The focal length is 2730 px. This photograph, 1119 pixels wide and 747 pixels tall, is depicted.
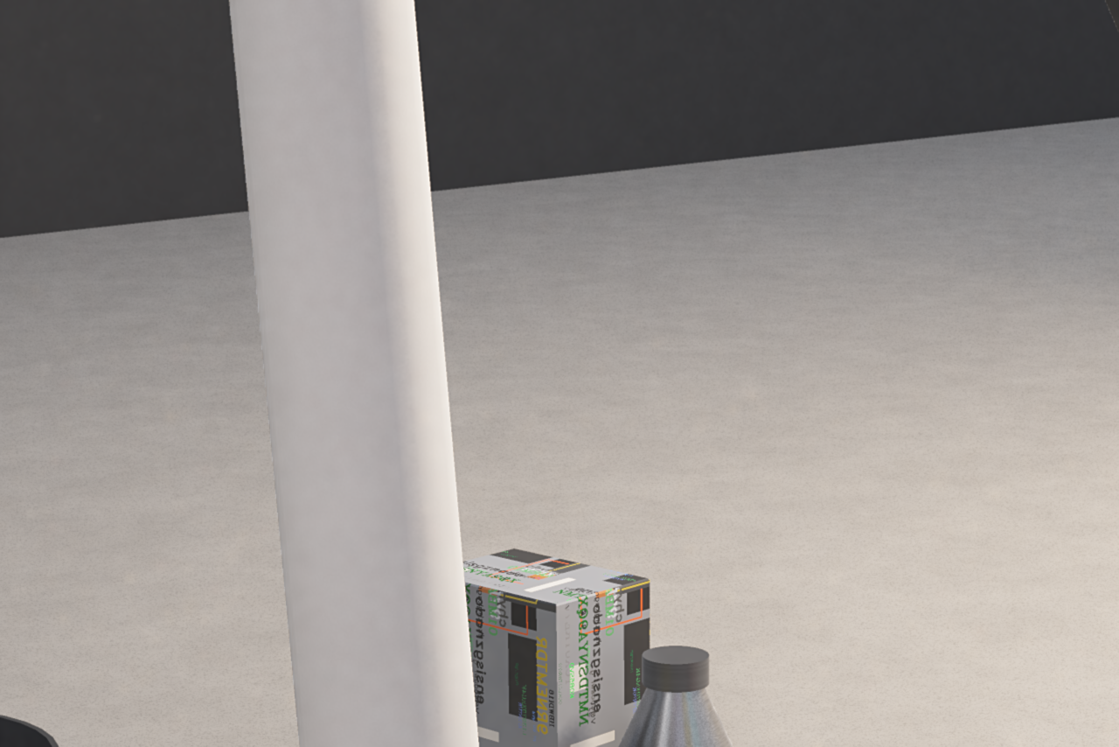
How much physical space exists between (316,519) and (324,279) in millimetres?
71

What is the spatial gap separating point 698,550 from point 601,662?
78.1 centimetres

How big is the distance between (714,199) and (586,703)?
301.8cm

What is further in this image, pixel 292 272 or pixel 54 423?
pixel 54 423

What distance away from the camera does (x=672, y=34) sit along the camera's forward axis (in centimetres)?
467.8

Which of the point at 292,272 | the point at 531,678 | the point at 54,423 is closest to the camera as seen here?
the point at 292,272

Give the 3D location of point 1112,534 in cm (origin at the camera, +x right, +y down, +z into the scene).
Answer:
(41.5, 12.1, 204.8)

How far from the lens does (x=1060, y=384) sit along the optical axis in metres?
2.656

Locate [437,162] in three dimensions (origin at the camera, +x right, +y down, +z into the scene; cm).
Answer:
(-19.4, -33.6, 435.3)

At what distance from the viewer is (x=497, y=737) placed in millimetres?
1244

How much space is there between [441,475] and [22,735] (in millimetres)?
544

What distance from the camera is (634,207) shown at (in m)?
4.116

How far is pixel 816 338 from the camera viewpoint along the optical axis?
2936mm

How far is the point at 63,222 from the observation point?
389.0 cm

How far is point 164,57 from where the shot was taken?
397.3 centimetres

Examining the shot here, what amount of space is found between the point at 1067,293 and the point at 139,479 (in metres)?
1.370

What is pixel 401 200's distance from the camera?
0.803 meters

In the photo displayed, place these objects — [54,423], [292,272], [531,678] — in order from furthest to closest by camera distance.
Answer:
[54,423] → [531,678] → [292,272]

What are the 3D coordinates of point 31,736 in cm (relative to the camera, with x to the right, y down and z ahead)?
(-24.9, 17.1, 128.8)

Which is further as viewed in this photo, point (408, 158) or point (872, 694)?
point (872, 694)

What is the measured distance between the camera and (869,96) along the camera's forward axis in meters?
5.049

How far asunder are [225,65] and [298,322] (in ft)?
10.835
